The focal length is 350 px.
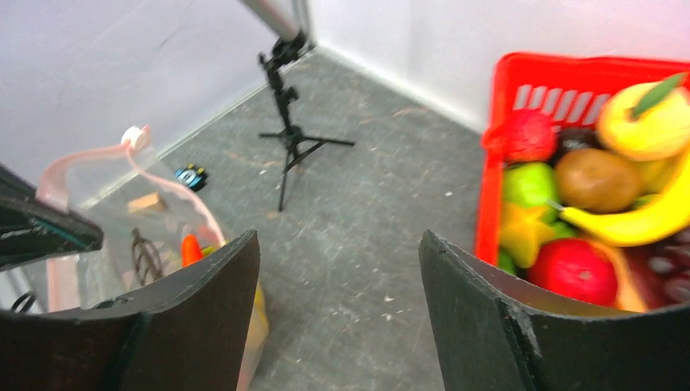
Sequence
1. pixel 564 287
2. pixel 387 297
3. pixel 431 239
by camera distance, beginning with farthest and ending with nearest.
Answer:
pixel 387 297 > pixel 564 287 > pixel 431 239

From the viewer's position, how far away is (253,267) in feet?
0.443

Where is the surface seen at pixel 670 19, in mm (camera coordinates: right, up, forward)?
(366, 198, 392)

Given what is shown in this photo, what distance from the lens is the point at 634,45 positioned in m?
0.427

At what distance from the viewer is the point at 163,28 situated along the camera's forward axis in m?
0.625

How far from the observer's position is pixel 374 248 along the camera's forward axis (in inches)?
20.82

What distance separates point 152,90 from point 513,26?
2.091 feet

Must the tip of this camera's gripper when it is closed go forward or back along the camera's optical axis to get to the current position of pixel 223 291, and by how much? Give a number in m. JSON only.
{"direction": "back", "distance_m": 0.047}

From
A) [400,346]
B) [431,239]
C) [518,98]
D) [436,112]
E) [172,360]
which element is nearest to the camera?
[172,360]

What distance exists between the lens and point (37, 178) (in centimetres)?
61.1

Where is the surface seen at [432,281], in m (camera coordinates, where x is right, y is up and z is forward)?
(0.032, -0.031, 0.128)

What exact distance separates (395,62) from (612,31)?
37.2 centimetres

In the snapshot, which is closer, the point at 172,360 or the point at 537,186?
the point at 172,360

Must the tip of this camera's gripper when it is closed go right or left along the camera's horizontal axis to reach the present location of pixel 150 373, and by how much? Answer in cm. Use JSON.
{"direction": "left", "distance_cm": 3.4}

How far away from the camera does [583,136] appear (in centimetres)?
39.1

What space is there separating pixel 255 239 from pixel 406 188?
468 mm

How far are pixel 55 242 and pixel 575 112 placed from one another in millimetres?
503

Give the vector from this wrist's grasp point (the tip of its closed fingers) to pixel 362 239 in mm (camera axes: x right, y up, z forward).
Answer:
(31, -49, 389)

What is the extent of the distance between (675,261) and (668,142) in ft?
0.363

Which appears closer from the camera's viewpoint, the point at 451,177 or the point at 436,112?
the point at 451,177

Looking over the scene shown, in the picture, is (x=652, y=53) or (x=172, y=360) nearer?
(x=172, y=360)

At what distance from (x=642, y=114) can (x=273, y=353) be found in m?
0.482

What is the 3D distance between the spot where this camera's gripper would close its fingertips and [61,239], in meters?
0.185

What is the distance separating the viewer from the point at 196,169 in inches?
24.63

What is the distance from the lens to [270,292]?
19.79 inches

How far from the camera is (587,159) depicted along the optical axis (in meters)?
0.340

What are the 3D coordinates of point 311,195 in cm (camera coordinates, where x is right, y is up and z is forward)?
(-5.4, 0.1, 59.3)
